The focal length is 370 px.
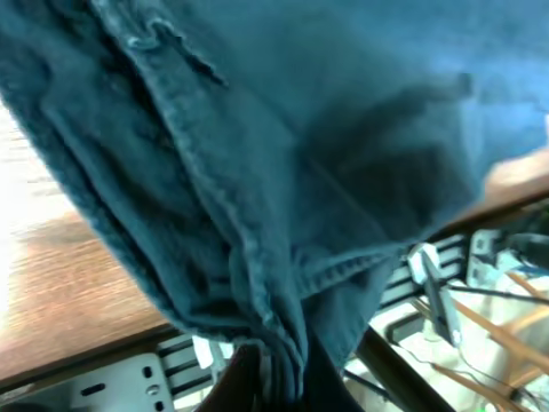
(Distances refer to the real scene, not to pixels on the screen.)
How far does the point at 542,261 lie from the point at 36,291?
0.433 m

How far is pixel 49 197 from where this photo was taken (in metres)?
0.224

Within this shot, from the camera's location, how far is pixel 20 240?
225 mm

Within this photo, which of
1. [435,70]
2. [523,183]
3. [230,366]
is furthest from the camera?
[523,183]

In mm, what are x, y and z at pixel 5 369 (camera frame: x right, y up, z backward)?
(-179, -109, -249)

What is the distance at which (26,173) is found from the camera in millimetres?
215

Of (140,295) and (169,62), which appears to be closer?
(169,62)

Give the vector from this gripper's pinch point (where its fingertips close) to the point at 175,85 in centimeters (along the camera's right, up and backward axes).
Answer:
(-5.6, 10.0, -11.0)

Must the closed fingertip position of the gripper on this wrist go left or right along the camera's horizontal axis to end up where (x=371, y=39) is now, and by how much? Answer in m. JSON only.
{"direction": "right", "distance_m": 0.065}

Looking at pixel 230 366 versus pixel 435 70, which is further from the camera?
pixel 435 70

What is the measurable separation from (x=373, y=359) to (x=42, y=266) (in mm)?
237

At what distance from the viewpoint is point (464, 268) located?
0.372 m

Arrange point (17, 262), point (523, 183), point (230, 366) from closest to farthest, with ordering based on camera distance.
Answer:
point (230, 366) < point (17, 262) < point (523, 183)

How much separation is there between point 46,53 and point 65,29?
0.053ft

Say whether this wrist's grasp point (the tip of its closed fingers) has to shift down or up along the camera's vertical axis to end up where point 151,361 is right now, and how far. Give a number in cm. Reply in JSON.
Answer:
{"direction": "down", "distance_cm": 7.1}

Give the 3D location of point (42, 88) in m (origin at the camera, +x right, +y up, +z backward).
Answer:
(-0.115, 0.058, -0.186)

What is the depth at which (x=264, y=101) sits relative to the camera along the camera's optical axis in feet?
0.773

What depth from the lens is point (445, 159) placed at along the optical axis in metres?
0.281

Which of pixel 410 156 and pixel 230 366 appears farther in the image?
pixel 410 156

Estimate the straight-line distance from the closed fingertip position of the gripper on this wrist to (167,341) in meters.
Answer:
0.195

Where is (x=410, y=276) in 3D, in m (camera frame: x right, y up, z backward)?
(0.129, -0.067, -0.350)

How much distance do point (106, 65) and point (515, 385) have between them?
221.8cm

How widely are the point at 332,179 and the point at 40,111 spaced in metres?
0.174

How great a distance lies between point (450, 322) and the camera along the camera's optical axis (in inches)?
14.20

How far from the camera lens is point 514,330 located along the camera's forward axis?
164.2 centimetres

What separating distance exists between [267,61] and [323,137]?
0.062m

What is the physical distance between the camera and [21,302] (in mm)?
238
